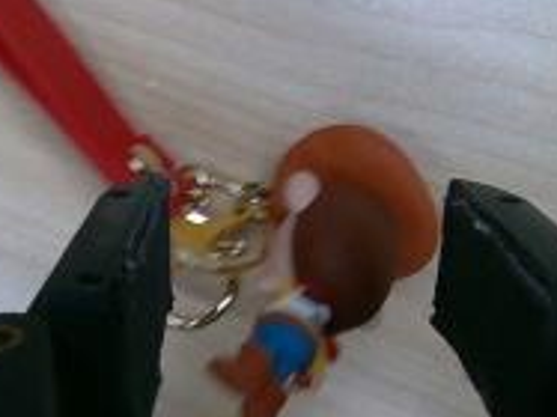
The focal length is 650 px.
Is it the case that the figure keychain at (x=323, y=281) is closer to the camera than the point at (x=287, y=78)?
yes
